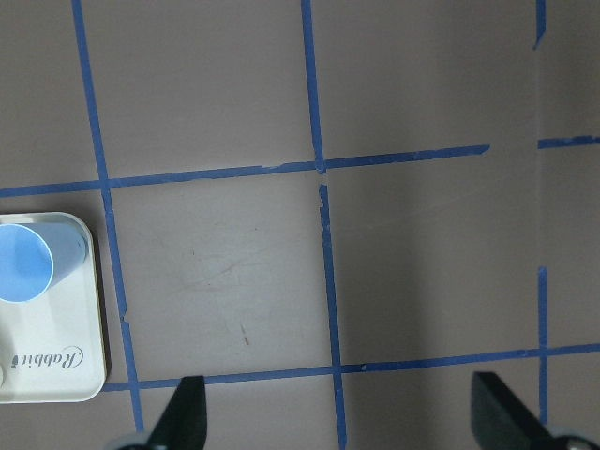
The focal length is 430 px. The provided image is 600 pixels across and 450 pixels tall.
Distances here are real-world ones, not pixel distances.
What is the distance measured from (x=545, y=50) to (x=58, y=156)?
1.762ft

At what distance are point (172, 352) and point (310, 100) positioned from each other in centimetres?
32.9

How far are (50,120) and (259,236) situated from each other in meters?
0.260

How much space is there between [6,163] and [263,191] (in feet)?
0.943

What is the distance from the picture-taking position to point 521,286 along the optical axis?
495 millimetres

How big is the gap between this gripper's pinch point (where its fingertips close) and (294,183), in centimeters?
33.8

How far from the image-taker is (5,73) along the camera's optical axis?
1.530 feet

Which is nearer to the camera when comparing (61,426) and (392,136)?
(392,136)

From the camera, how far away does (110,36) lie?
18.11 inches

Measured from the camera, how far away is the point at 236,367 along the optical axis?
51.2cm

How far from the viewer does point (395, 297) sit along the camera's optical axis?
0.498m

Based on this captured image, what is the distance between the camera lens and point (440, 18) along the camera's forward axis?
0.455 metres

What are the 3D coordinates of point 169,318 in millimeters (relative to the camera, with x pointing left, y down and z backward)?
(155, 106, -504)

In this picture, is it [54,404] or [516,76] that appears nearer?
[516,76]

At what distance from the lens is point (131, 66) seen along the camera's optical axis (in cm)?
46.4

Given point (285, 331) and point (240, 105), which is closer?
point (240, 105)

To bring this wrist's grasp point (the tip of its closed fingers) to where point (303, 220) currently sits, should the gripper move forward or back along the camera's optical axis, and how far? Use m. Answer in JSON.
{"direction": "forward", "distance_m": 0.326}

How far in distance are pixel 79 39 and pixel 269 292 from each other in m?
0.342

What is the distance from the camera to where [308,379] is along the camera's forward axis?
513 mm

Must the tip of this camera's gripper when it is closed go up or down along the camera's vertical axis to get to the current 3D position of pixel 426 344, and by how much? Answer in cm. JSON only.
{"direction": "down", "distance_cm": 8.0}

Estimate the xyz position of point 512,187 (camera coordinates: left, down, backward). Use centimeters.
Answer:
(-23.1, -4.3, -47.9)

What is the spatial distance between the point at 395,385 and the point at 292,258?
19.5 centimetres

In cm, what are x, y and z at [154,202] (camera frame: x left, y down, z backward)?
(16.6, -2.8, -48.5)

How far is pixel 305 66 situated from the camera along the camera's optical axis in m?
0.463

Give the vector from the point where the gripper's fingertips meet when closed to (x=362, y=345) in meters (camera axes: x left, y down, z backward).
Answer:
(-0.057, 0.081, -0.347)
